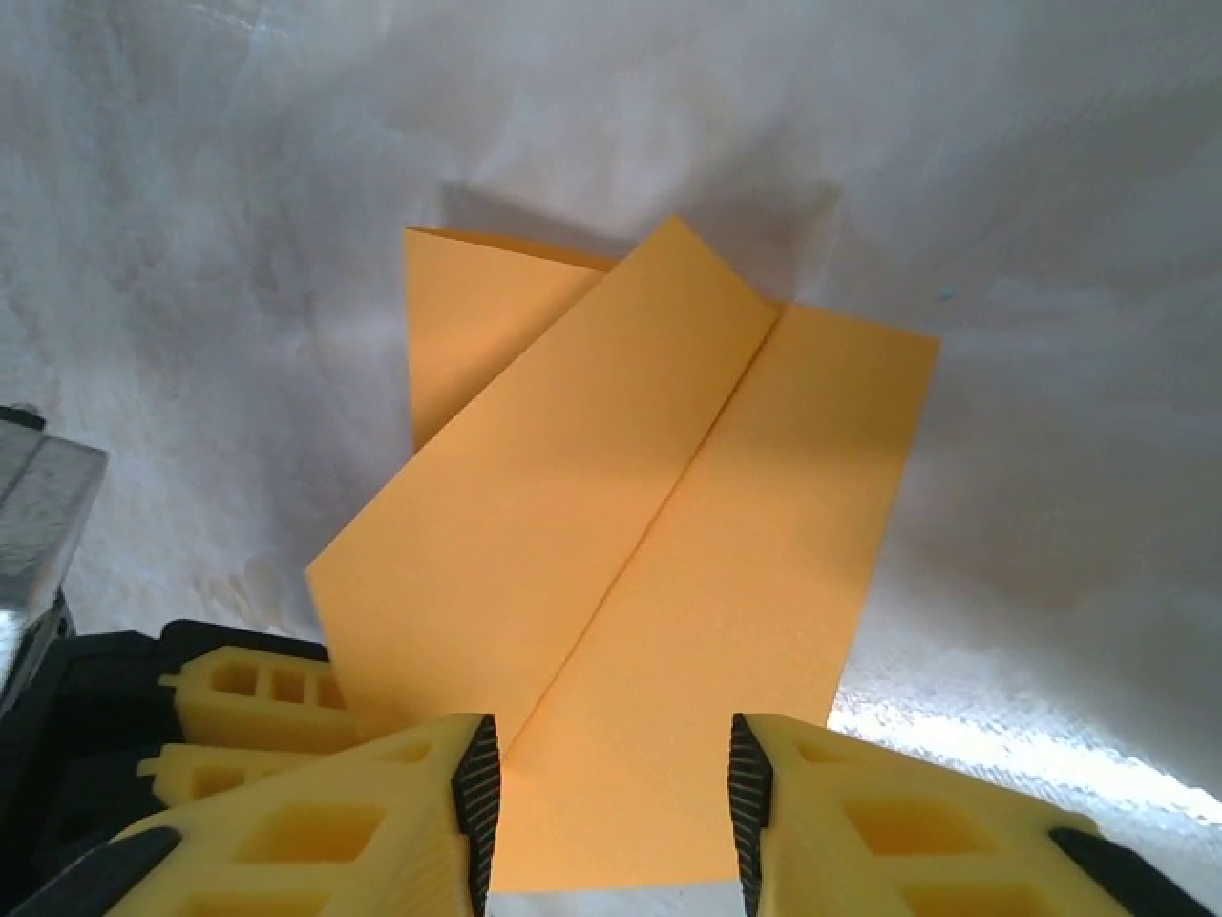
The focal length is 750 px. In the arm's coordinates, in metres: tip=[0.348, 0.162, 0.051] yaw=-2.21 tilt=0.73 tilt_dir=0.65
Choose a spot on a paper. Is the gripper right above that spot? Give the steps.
Paper: pixel (728, 610)
Where the gripper would land: (777, 633)
Gap right in the picture ≈ -0.009 m
Gap up in the picture ≈ 0.002 m
Picture right, in the arm's axes = (cos(yaw), sin(yaw)) = (cos(-2.21), sin(-2.21)) = (-0.597, -0.803)
Picture up, in the arm's axes = (-sin(yaw), cos(yaw)) = (0.803, -0.597)
Move = gap right · picture right + gap up · picture up = -0.009 · (-0.597, -0.803) + 0.002 · (0.803, -0.597) = (0.007, 0.006) m
New position = tip + move = (0.348, 0.162) + (0.007, 0.006) = (0.355, 0.168) m
Distance to move = √(0.007² + 0.006²) = 0.009 m
Lined up (within 0.02 m)? 0.009 < 0.02, so yes
